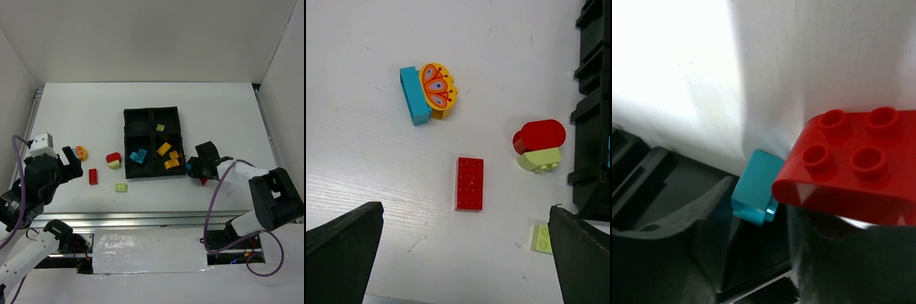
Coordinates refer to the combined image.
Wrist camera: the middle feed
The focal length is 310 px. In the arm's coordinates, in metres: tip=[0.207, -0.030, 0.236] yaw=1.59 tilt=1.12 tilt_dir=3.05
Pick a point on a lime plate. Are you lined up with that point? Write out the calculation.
Lime plate: pixel (542, 238)
Spot straight below the gripper: (428, 232)
Offset right in the image ≈ 0.140 m
Offset up in the image ≈ -0.007 m
Image right, in the arm's axes = (cos(yaw), sin(yaw)) = (cos(1.59), sin(1.59)) = (-0.019, 1.000)
Image up, in the arm's axes = (-sin(yaw), cos(yaw)) = (-1.000, -0.019)
Move = offset right × image right + offset up × image up = 0.140 × (-0.019, 1.000) + (-0.007) × (-1.000, -0.019) = (0.004, 0.140) m
Goal = tip + move = (0.207, -0.030) + (0.004, 0.140) = (0.211, 0.110) m
Length of the move = √(0.004² + 0.140²) = 0.140 m
Lined up (within 0.02 m)? 0.140 ≥ 0.02, so no
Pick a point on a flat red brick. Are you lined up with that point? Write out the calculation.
Flat red brick: pixel (469, 183)
Spot straight below the gripper: (428, 232)
Offset right in the image ≈ 0.045 m
Offset up in the image ≈ 0.058 m
Image right, in the arm's axes = (cos(yaw), sin(yaw)) = (cos(1.59), sin(1.59)) = (-0.019, 1.000)
Image up, in the arm's axes = (-sin(yaw), cos(yaw)) = (-1.000, -0.019)
Move = offset right × image right + offset up × image up = 0.045 × (-0.019, 1.000) + 0.058 × (-1.000, -0.019) = (-0.059, 0.044) m
Goal = tip + move = (0.207, -0.030) + (-0.059, 0.044) = (0.148, 0.014) m
Length of the move = √((-0.059)² + 0.044²) = 0.074 m
Lined up (within 0.02 m)? 0.074 ≥ 0.02, so no
